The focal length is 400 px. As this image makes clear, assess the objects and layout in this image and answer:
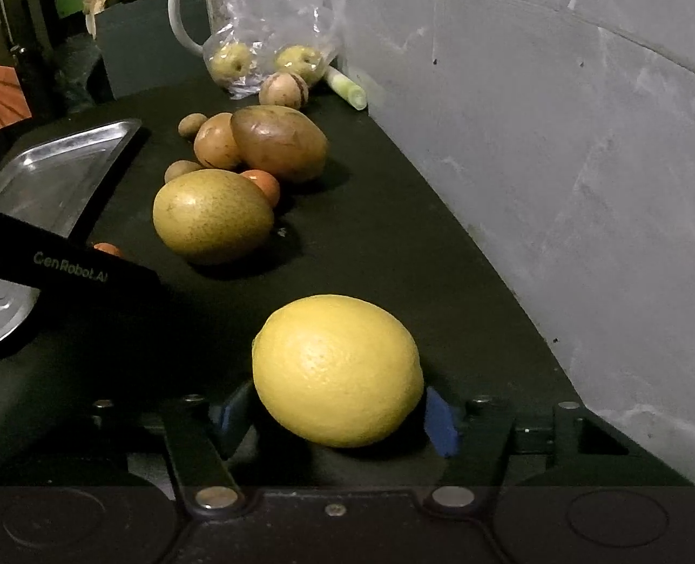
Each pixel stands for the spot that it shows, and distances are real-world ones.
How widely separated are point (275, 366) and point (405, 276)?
0.11 metres

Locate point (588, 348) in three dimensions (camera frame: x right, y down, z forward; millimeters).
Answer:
(108, 30, 155)

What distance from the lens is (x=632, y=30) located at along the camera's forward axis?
88 millimetres

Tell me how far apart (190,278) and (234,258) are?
0.109 feet

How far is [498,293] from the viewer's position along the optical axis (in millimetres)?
205

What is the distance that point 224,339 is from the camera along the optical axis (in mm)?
190

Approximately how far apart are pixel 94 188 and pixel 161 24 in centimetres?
95.5

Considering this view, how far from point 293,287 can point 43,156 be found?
0.40 metres

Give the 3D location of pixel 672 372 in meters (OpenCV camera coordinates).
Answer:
(0.118, 0.033, 0.108)

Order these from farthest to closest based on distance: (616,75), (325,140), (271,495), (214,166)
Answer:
(214,166) → (325,140) → (616,75) → (271,495)

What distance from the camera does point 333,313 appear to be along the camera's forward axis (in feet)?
0.43

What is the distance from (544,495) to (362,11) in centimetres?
37.7

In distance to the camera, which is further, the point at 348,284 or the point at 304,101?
the point at 304,101

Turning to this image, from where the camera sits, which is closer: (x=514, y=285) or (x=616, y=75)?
(x=616, y=75)

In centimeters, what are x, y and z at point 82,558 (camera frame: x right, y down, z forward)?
(-3.4, 3.6, 3.4)

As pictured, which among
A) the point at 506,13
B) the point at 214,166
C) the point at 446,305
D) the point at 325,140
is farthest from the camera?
the point at 214,166

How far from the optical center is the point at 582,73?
0.389 feet

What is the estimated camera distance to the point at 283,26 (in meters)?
0.37

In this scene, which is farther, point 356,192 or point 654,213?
point 356,192

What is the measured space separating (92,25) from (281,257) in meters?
1.64

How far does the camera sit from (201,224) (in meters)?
0.19

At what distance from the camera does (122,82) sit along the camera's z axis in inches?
37.76

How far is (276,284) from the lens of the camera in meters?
0.21
